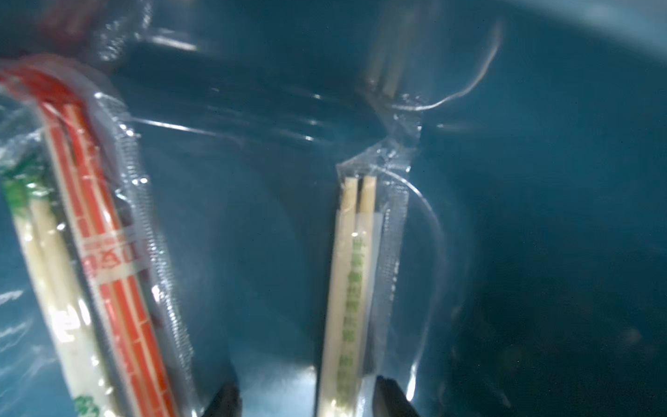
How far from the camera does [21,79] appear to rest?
0.221ft

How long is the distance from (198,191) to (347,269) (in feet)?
0.15

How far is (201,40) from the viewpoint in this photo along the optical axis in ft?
0.25

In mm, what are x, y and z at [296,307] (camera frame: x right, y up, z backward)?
(-12, -29, -95)

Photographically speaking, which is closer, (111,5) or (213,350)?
(111,5)

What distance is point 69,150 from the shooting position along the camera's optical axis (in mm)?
72

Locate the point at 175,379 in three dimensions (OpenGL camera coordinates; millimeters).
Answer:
(-49, -49, -91)

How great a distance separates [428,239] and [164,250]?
78 millimetres

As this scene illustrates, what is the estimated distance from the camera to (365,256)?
0.09 metres

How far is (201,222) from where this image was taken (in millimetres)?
85

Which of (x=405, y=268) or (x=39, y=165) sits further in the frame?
(x=405, y=268)

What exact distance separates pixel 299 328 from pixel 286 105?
62 millimetres

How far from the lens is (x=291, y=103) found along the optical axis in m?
0.08

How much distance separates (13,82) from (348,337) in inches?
4.10

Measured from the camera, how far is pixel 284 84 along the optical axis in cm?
8.3

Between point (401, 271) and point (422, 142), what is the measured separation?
0.121 ft

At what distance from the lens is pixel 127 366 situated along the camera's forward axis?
0.268ft

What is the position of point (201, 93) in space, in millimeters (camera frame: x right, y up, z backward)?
(-34, 27, -80)

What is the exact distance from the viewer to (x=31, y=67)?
68mm

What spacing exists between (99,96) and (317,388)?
10.0 cm

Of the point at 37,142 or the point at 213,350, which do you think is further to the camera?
the point at 213,350
